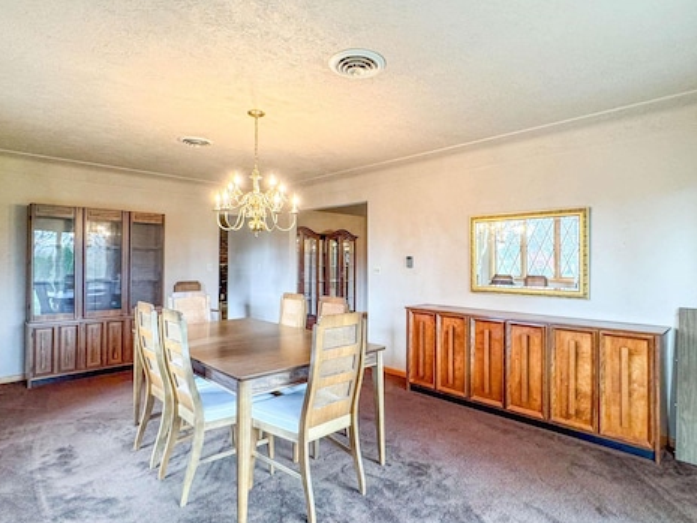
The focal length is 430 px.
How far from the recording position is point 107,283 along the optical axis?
16.8ft

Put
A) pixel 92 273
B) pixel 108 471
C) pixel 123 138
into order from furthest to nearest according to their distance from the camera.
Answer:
pixel 92 273 → pixel 123 138 → pixel 108 471

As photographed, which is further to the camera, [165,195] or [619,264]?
[165,195]

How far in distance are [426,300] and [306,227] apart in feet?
8.89

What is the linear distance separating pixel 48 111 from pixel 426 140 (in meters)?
2.97

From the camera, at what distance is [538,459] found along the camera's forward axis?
9.03 ft

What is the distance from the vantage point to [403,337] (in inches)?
192

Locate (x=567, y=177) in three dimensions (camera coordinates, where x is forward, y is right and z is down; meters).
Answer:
(3.58, 1.86, -0.70)

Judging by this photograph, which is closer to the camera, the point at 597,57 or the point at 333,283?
the point at 597,57

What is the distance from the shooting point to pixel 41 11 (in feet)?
6.95

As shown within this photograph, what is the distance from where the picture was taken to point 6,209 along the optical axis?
4.81 meters

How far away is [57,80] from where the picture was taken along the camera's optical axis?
9.33 feet

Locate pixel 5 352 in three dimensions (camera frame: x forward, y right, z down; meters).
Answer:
(4.77, -3.64, 0.99)

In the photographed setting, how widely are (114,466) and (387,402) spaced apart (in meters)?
2.24

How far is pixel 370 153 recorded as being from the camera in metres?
4.43

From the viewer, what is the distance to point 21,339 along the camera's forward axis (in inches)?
191

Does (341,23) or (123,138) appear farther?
(123,138)

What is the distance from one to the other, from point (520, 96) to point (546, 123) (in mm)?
632

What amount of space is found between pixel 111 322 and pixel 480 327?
4079 millimetres

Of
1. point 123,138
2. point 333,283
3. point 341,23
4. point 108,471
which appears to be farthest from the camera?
point 333,283

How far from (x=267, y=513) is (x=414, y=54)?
2.57 metres

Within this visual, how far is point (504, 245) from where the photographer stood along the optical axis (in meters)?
3.98

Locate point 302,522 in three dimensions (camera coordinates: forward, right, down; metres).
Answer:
(2.11, -0.23, 1.32)
